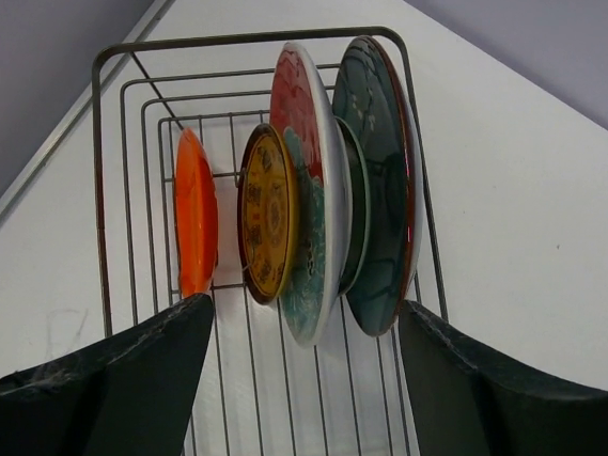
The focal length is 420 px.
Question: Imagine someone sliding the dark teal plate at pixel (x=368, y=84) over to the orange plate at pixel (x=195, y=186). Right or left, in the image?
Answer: left

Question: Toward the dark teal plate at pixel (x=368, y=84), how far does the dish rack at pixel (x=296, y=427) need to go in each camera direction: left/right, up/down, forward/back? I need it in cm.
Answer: right: 5.3, up: 27.5, back: 14.4

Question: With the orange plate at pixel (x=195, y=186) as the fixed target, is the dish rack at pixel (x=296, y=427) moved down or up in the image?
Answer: up

